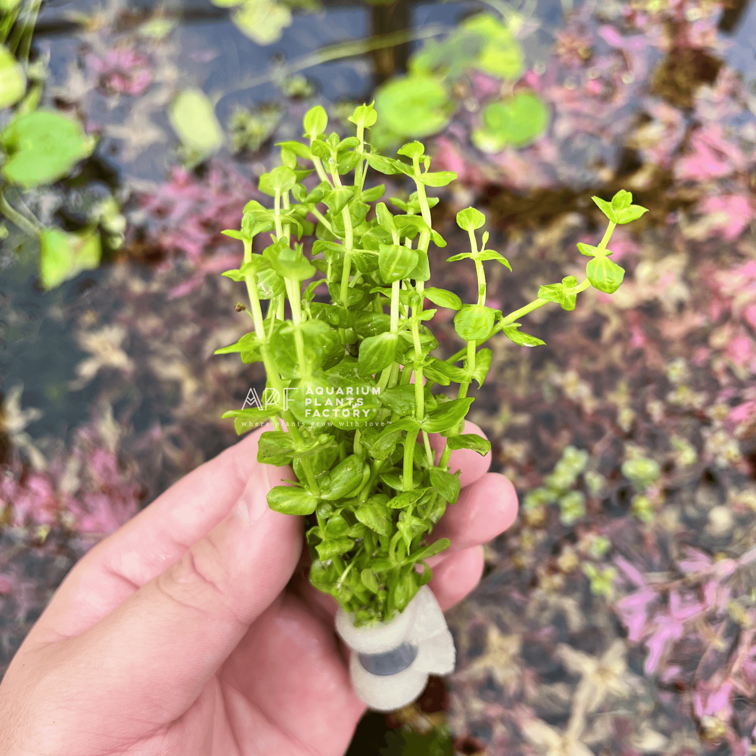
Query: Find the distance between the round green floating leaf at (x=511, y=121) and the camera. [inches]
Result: I'd say 14.8 inches.
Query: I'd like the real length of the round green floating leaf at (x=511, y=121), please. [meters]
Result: About 0.035 meters.
